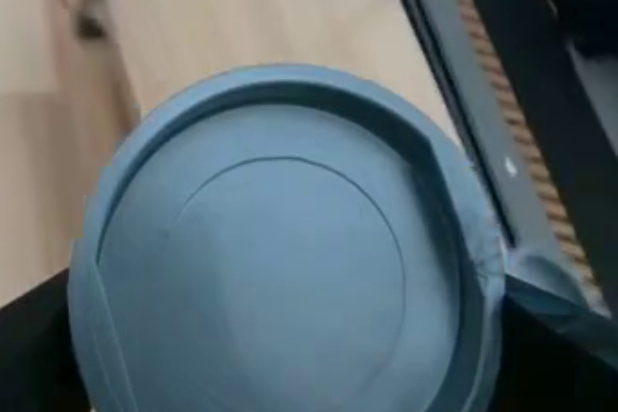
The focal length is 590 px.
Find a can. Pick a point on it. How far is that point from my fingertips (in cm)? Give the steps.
Where the fingertips would meet: at (281, 276), depth ≈ 10.9 cm
Can: at (280, 273), depth ≈ 8.9 cm
Ahead = object depth − fingertip depth = 8.9 − 10.9 = -2.0 cm
Right of the fingertips ≈ -0.2 cm
Down from the fingertips ≈ -0.4 cm
Distance = √(ahead² + right² + down²) = √((-2.0)² + (-0.2)² + (-0.4)²) = 2.0 cm
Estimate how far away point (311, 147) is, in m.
0.092
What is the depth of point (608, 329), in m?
0.074
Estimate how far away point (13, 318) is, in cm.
7.8
